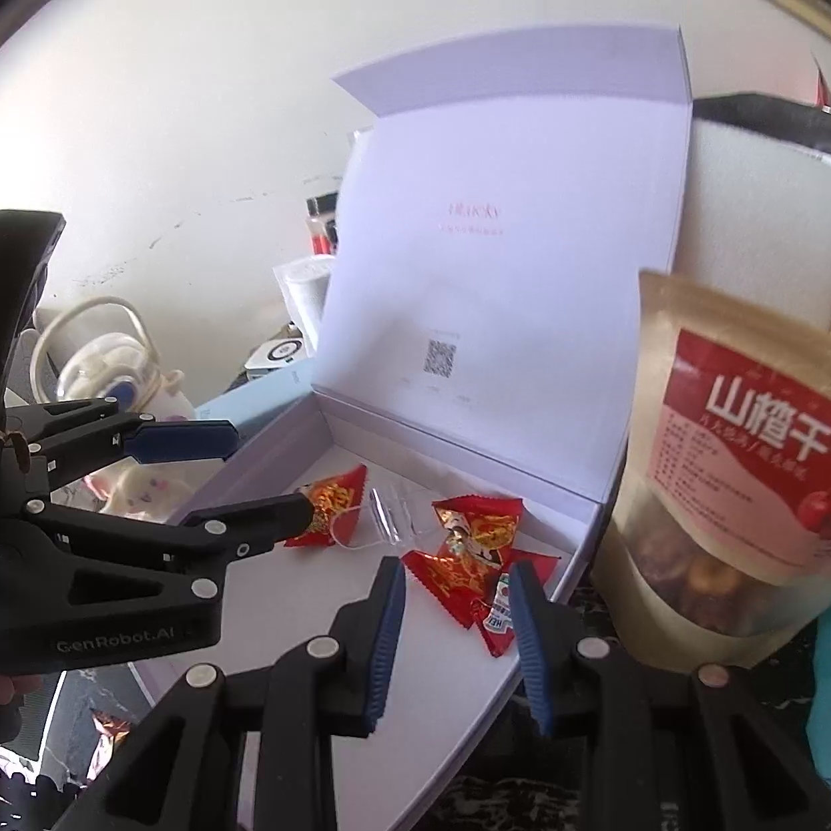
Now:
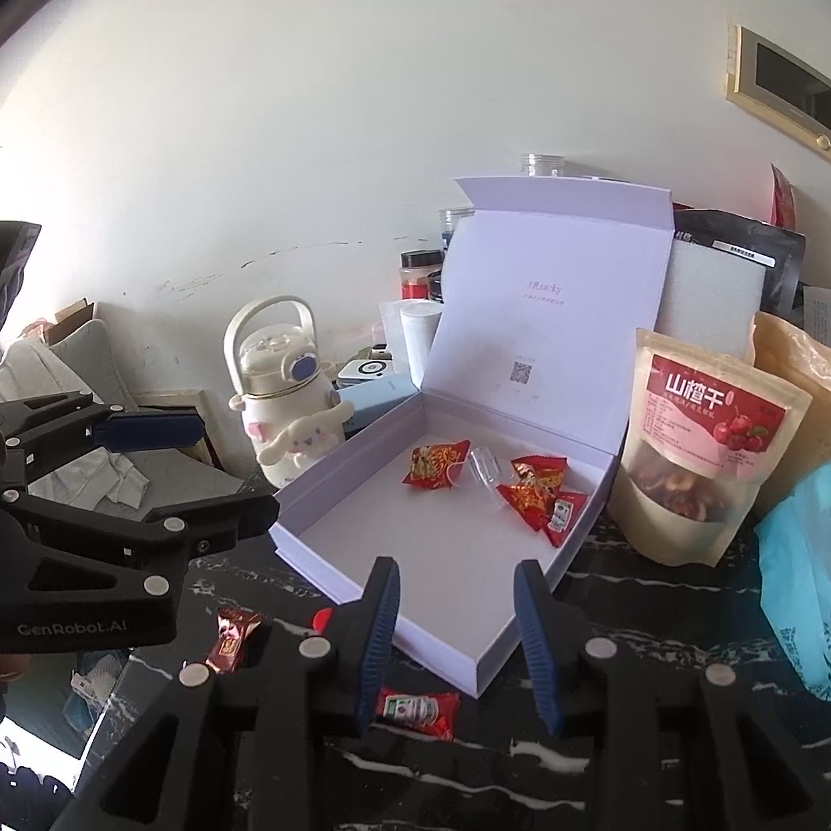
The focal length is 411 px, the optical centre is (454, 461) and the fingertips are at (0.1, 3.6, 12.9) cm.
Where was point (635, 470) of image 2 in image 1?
[635, 537]
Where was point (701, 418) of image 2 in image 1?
[779, 479]
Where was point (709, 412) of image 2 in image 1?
[798, 468]
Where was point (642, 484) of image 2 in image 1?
[646, 568]
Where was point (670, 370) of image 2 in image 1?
[718, 368]
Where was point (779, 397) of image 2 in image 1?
out of view
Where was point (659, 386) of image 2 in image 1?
[692, 400]
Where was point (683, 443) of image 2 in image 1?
[733, 522]
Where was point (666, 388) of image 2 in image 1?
[708, 407]
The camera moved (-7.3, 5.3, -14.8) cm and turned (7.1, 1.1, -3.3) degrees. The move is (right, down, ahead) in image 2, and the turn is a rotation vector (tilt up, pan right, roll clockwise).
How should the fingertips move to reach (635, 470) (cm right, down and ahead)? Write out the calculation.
In image 1: (635, 537)
Lens distortion: small
With the camera's turn undone = (635, 537) rotated by (-7.1, -1.1, 3.3) degrees = (625, 601)
Shift in y = 601 - 470 = 131 px
Pixels from centre = 601 - 461 = 140 px
Depth = (focal length * move down - pixels from centre * move ahead) / shift = (411 * 5.3 - 140 * (-14.8)) / 131 = (2178.3 - (-2072)) / 131 = 4250.3 / 131 = 32.4 cm
Right of the camera ≈ 15.3 cm
Down from the camera ≈ 0.8 cm
From the fingertips = (right, down, depth) - fingertips = (15.3, 0.8, 32.4) - (0.1, 3.6, 12.9) = (15.2, -2.8, 19.5) cm
Would the fingertips close on that exact spot? no
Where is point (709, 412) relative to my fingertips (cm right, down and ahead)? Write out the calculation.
In image 1: (798, 468)
Lens distortion: too large to triangulate
Depth ≈ 24.3 cm
Right of the camera ≈ 17.6 cm
Down from the camera ≈ -3.4 cm
From the fingertips = (right, down, depth) - fingertips = (17.6, -3.4, 24.3) - (0.1, 3.6, 12.9) = (17.5, -7.0, 11.4) cm
Would the fingertips close on that exact spot? no
